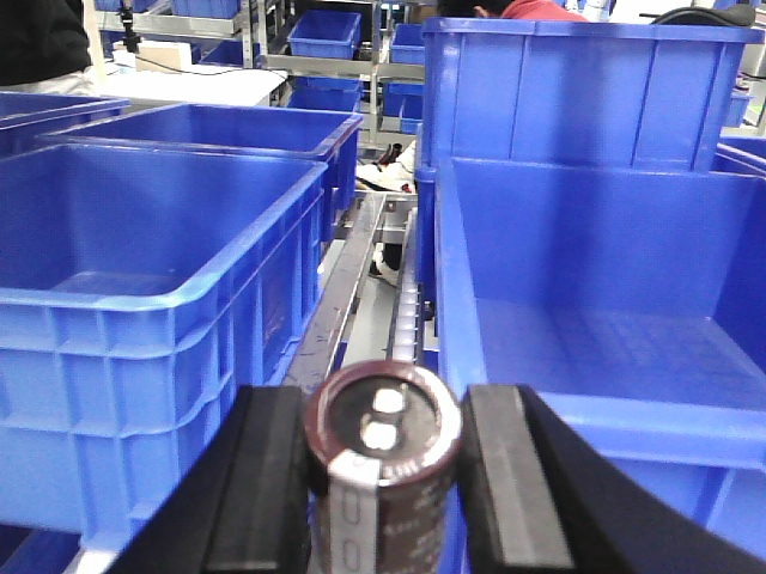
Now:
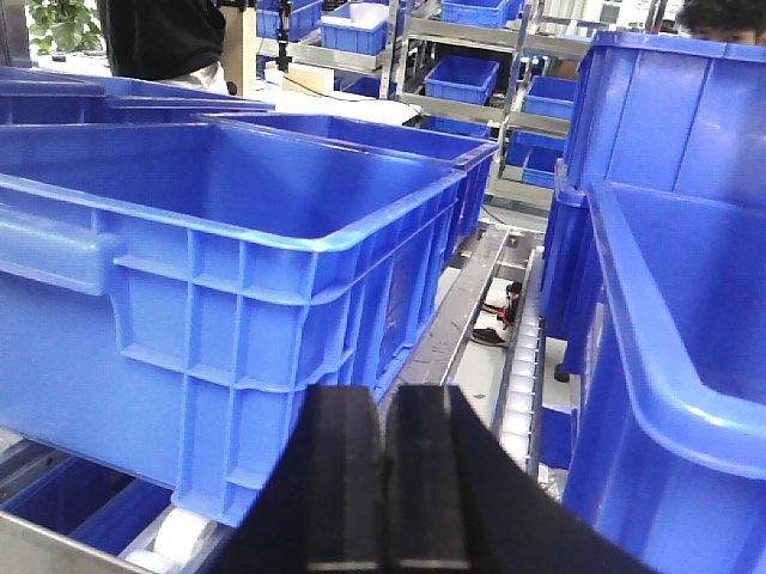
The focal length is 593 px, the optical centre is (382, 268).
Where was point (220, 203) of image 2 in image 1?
[86, 227]
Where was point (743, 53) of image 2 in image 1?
[551, 28]
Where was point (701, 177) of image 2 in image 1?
[533, 142]
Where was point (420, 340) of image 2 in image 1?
[306, 332]
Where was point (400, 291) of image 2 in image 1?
[275, 297]
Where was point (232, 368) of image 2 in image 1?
[113, 421]
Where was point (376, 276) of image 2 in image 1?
[244, 299]
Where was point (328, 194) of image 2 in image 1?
[196, 200]
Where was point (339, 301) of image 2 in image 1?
[206, 338]
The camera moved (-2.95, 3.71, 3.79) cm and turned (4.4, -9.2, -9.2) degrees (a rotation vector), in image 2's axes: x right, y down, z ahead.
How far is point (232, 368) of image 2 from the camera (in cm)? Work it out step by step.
Match in image 1: (113, 421)
Lens distortion: small
Corrected for the turn = (113, 421) rotated by (-4.4, 9.2, 9.2) degrees = (193, 424)
Disparity in y = 424 - 368 = 56 px
Pixels from centre = 424 - 268 = 156 px
Depth = (focal length · move down - pixels from centre · move ahead) / disparity = (593 · 3.71 - 156 · 3.79) / 56 = (2200.03 - 591.24) / 56 = 1608.79 / 56 = 28.7 cm
